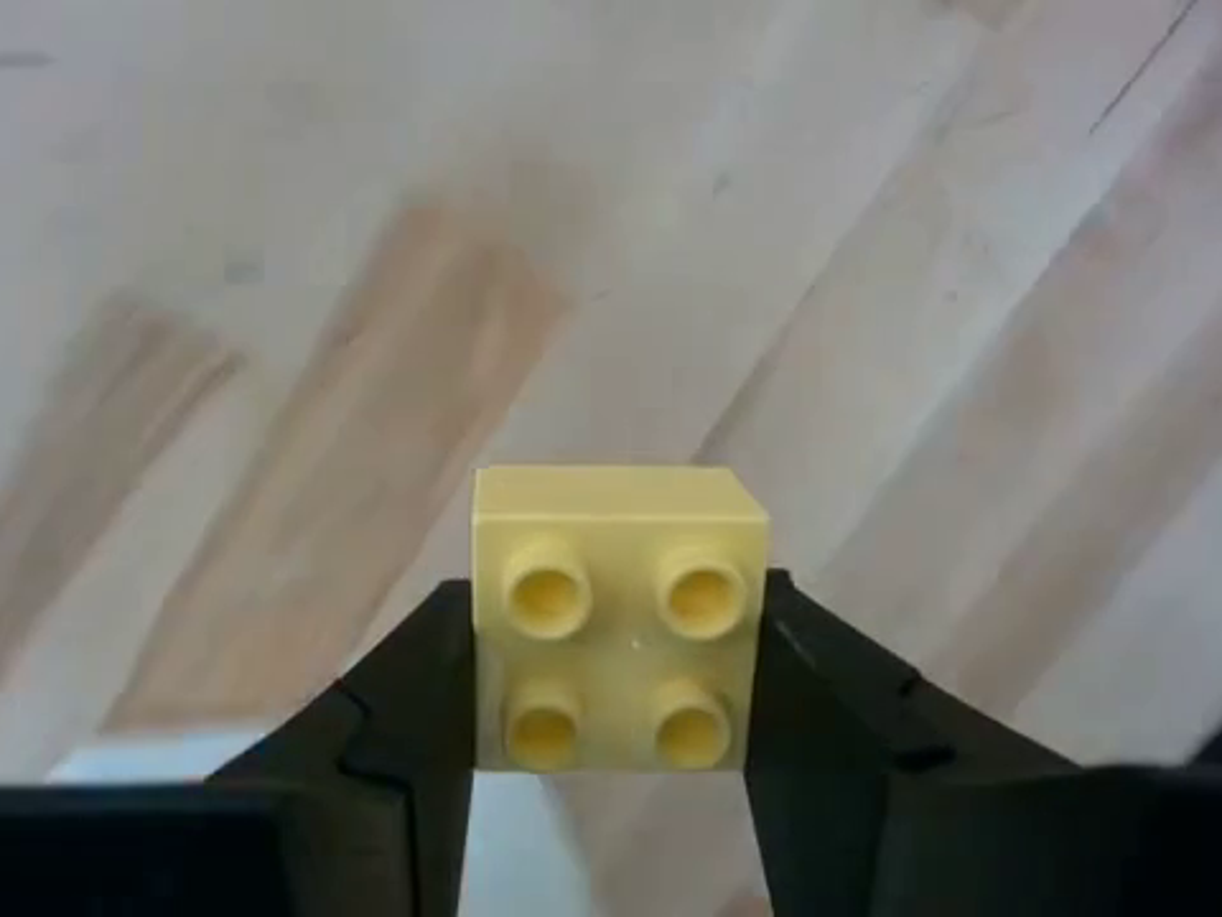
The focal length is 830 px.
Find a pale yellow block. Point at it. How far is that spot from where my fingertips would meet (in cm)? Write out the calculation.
Where the fingertips would meet: at (593, 610), depth ≈ 11.0 cm
Pale yellow block: at (619, 551), depth ≈ 8.9 cm
Forward = object depth - fingertip depth = 8.9 - 11.0 = -2.1 cm
Right of the fingertips ≈ 0.1 cm
Down from the fingertips ≈ -1.0 cm
Total distance = √(forward² + right² + down²) = √((-2.1)² + 0.1² + (-1.0)²) = 2.3 cm
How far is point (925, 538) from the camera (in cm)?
20.9
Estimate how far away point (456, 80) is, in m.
0.16
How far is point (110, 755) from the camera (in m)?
0.20
